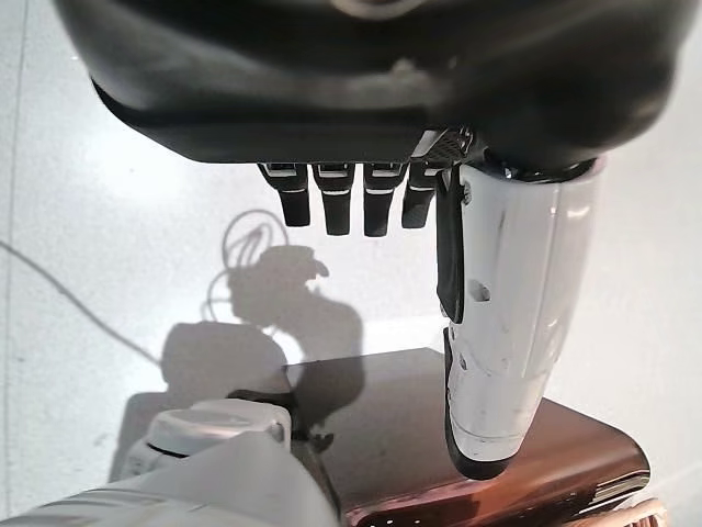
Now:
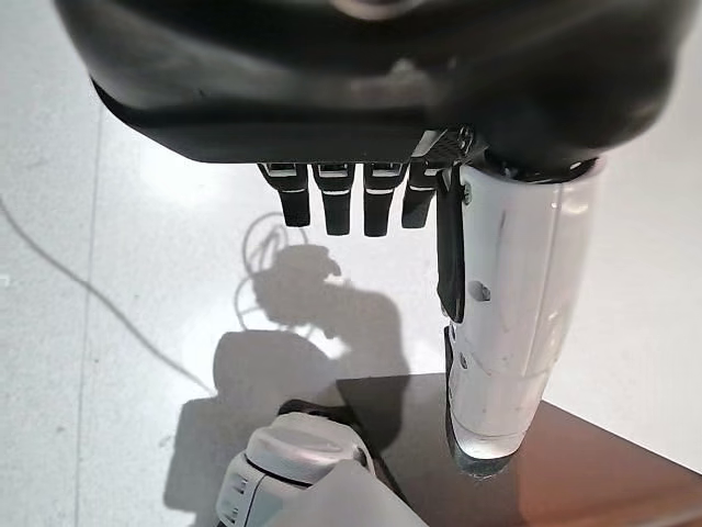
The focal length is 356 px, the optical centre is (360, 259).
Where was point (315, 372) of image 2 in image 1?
[260, 359]
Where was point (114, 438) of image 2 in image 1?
[45, 439]
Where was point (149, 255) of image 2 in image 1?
[76, 247]
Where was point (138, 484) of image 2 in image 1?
[74, 485]
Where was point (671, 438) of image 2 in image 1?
[609, 400]
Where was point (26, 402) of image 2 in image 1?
out of view
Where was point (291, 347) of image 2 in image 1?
[234, 335]
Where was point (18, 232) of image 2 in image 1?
out of view
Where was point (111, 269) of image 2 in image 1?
[33, 263]
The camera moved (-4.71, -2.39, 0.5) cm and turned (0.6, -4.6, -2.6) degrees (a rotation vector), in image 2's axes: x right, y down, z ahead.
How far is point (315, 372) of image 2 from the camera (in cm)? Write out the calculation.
In image 1: (260, 359)
Lens distortion: small
With the camera's turn undone = (260, 359) rotated by (-0.6, 4.6, 2.6) degrees = (286, 357)
Disparity in x = 286 - 315 = -29 px
Pixels from centre = 286 - 360 = -74 px
Depth = (focal length * move right - pixels from centre * move ahead) / disparity = (356 * (-4.71) - (-74) * 0.5) / (-29) = (-1676.76 - (-37)) / (-29) = -1639.76 / (-29) = 56.5 cm
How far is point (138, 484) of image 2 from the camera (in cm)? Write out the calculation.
In image 1: (74, 485)
Lens distortion: small
With the camera's turn undone = (74, 485) rotated by (-0.6, 4.6, 2.6) degrees = (107, 465)
Disparity in x = 107 - 138 = -31 px
Pixels from centre = 107 - 360 = -253 px
Depth = (focal length * move right - pixels from centre * move ahead) / disparity = (356 * (-4.71) - (-253) * 0.5) / (-31) = (-1676.76 - (-126.5)) / (-31) = -1550.26 / (-31) = 50.0 cm
